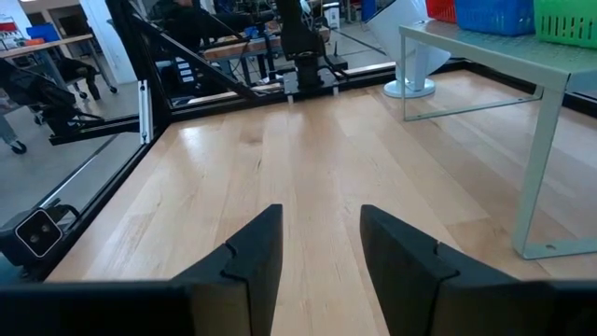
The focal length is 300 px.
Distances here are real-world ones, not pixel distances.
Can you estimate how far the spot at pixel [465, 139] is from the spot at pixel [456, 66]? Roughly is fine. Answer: 38 centimeters
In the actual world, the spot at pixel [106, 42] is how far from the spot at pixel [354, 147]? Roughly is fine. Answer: 417 centimeters
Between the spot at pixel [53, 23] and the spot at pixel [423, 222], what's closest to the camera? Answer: The spot at pixel [423, 222]
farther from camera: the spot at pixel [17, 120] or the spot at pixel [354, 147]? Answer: The spot at pixel [17, 120]
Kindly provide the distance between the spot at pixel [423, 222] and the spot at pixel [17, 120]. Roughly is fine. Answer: 421 centimeters
